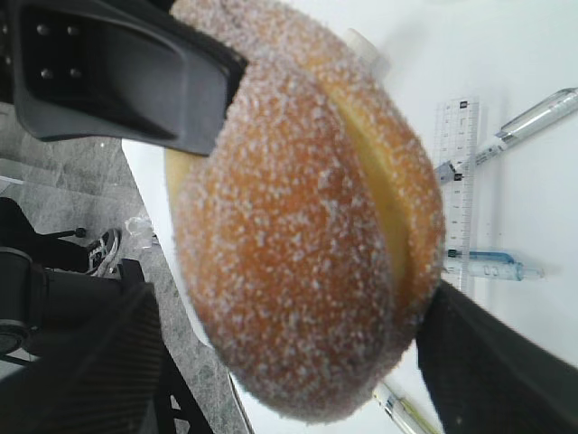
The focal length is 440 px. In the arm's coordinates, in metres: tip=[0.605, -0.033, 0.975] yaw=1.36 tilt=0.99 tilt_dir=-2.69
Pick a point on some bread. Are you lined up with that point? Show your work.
Bread: at (308, 221)
Spot straight below the gripper: (514, 312)
Gap right in the picture ≈ 0.032 m (measured in the arm's xy plane; from this camera angle, the point appears left of the landing spot)
Gap up in the picture ≈ 0.010 m
Picture right, in the arm's axes = (cos(yaw), sin(yaw)) = (cos(1.36), sin(1.36)) = (0.209, 0.978)
Picture up, in the arm's axes = (-sin(yaw), cos(yaw)) = (-0.978, 0.209)
Move = gap right × picture right + gap up × picture up = 0.032 × (0.209, 0.978) + 0.010 × (-0.978, 0.209) = (-0.003, 0.033) m
New position = tip + move = (0.605, -0.033) + (-0.003, 0.033) = (0.602, 0.000) m
Length of the move = √((-0.003)² + 0.033²) = 0.033 m
Lined up (within 0.02 m)? 0.033 ≥ 0.02, so no
